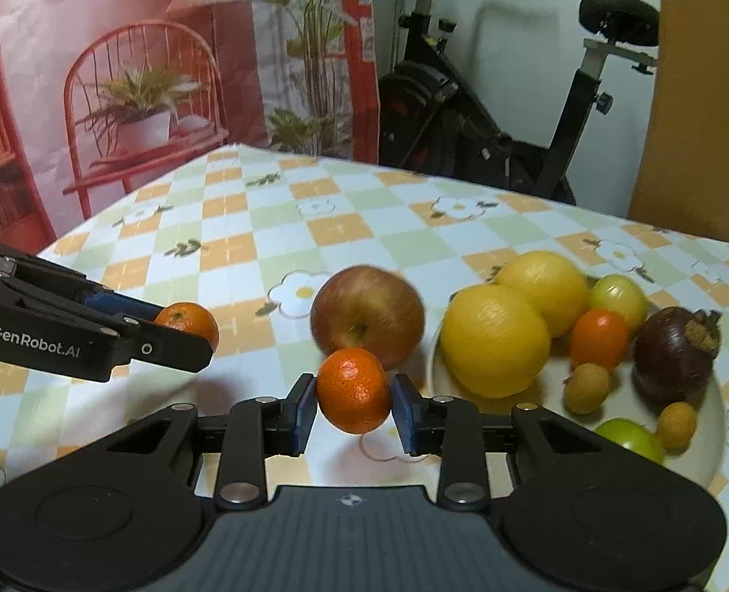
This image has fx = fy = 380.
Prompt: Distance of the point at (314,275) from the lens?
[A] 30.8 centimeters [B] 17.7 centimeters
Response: A

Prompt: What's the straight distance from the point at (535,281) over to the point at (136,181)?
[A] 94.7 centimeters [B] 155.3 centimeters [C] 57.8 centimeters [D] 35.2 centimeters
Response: A

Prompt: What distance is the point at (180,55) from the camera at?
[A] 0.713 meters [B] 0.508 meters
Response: A

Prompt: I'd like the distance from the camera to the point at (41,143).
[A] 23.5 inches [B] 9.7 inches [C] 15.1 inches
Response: A

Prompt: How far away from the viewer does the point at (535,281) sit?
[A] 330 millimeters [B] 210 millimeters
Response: B

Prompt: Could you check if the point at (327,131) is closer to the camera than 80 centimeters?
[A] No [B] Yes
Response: A

